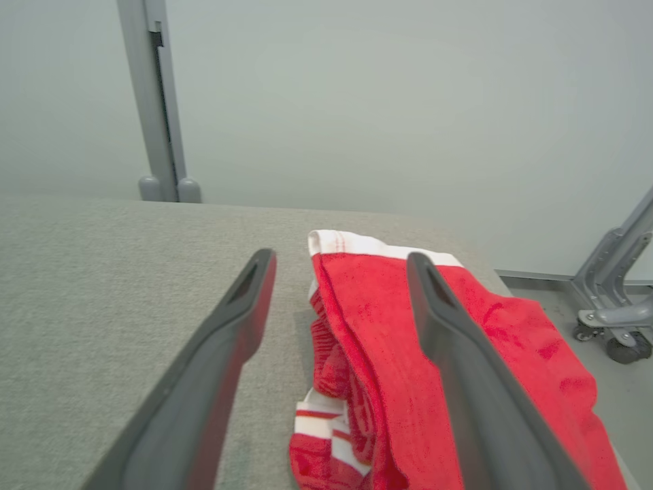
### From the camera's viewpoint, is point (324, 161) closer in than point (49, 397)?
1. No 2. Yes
1. No

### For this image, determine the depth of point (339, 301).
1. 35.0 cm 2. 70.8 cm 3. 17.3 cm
3. 17.3 cm

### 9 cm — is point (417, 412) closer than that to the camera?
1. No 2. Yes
1. No

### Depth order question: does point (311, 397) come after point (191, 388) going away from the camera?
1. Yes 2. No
1. Yes

